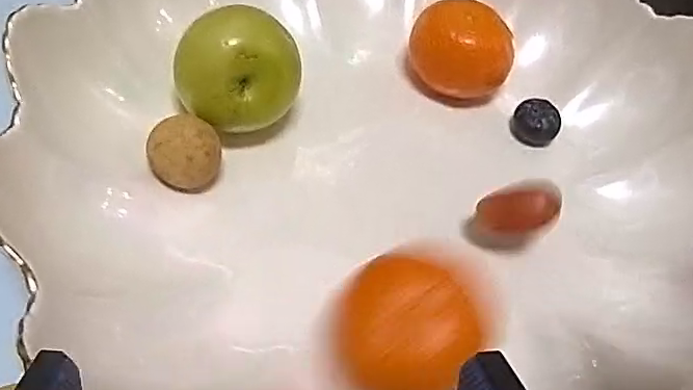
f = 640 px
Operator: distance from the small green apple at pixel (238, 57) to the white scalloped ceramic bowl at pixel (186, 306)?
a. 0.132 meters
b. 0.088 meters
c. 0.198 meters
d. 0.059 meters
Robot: b
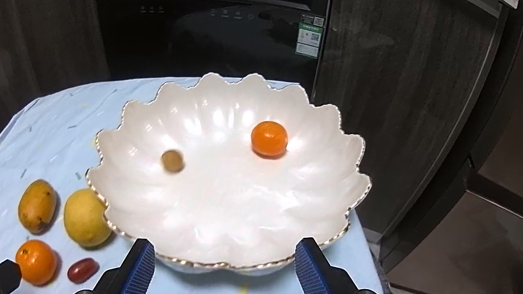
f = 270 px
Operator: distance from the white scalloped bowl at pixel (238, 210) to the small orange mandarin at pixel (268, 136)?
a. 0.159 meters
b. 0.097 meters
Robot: b
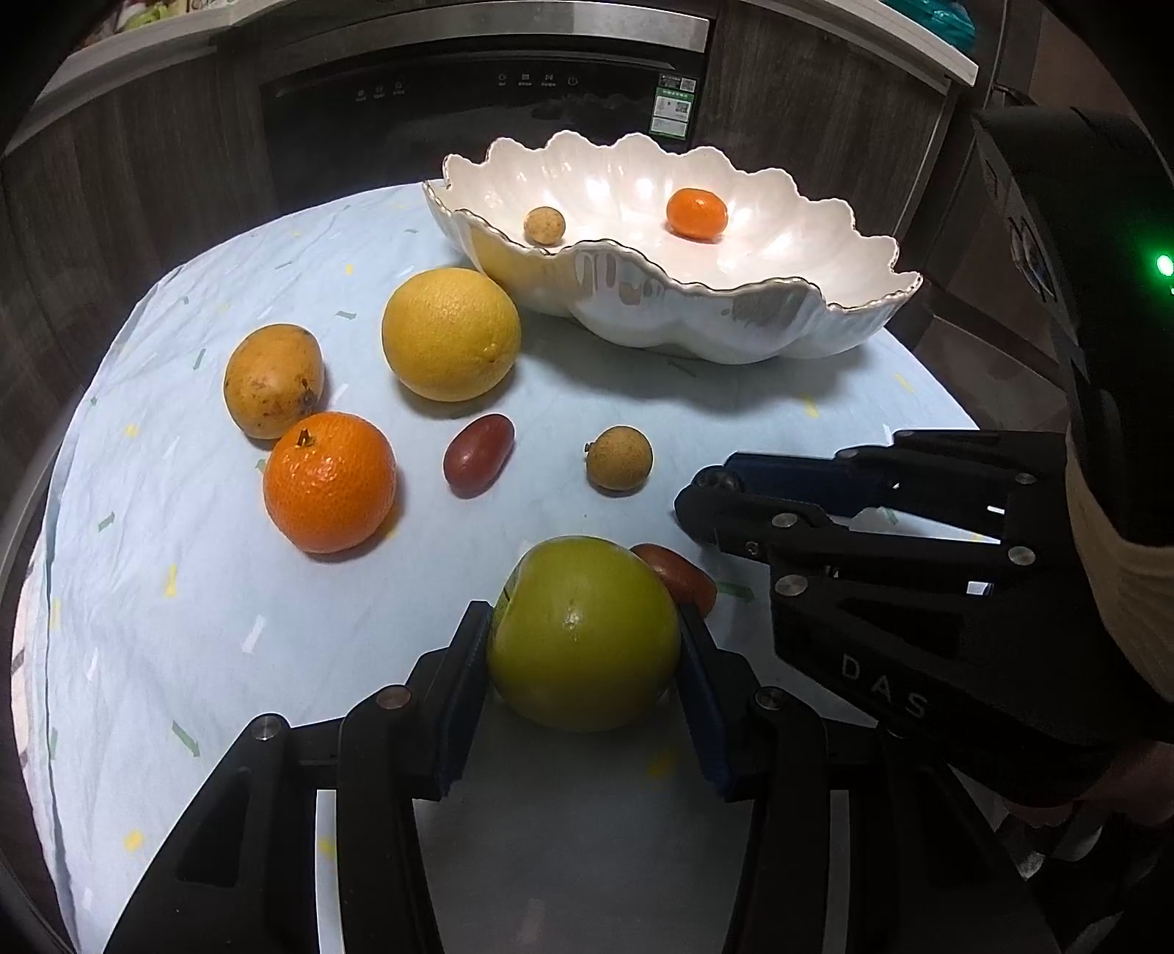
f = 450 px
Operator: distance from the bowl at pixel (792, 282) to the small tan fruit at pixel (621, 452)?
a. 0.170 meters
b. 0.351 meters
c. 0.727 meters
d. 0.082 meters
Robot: d
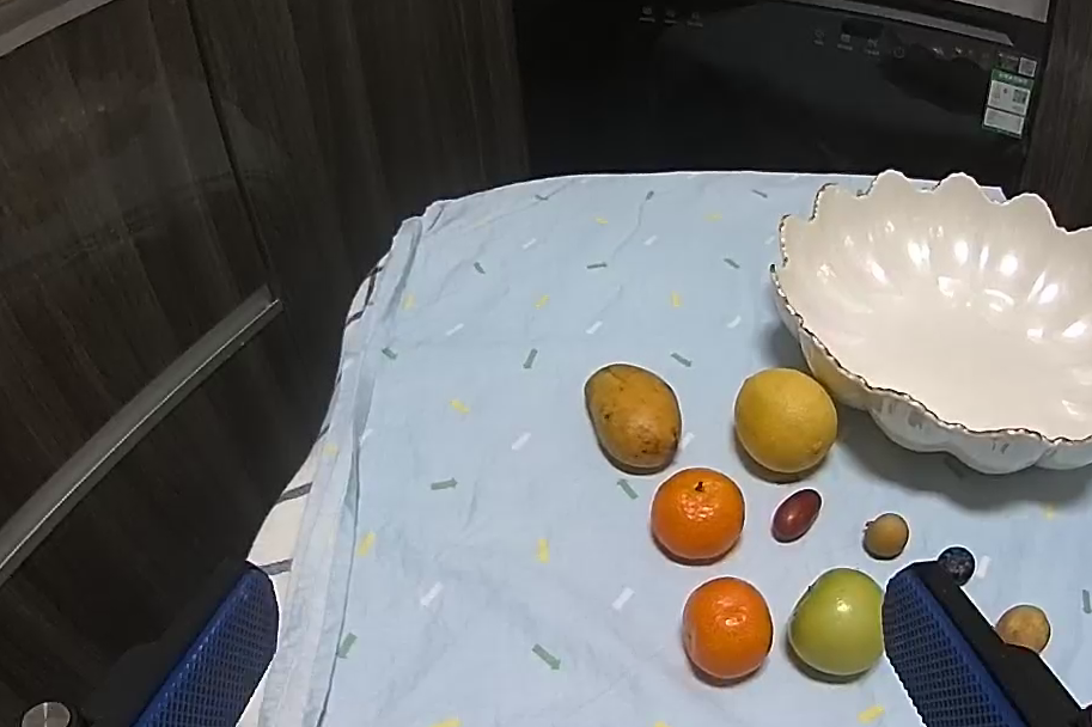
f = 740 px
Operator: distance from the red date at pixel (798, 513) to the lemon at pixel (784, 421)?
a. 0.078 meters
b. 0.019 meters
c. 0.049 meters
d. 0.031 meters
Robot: c
